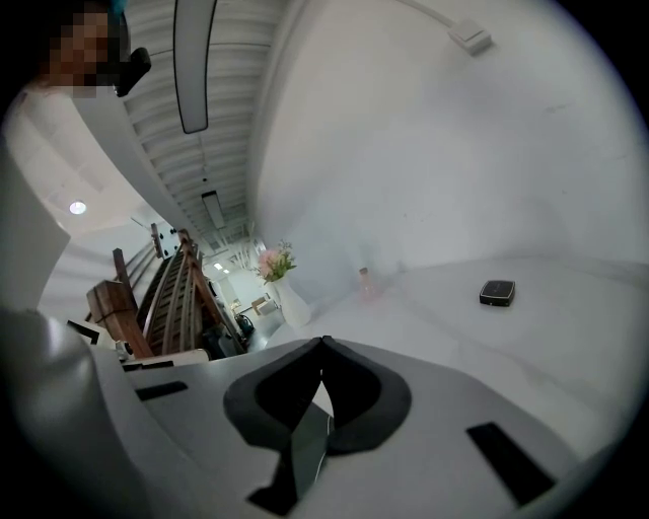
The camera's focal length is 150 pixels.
Input: Is the surface at (293, 301) at a shallower depth than the surface at (371, 228)? Write 1 for yes and 0 for no.
Output: 1
Input: Distance of the surface at (350, 240) from the lens? Tell me briefly.
Output: Close to 819 mm.
Input: How distant is the surface at (255, 170) from the surface at (371, 228)? Tell me briefly.
Output: About 1653 mm, straight-line.
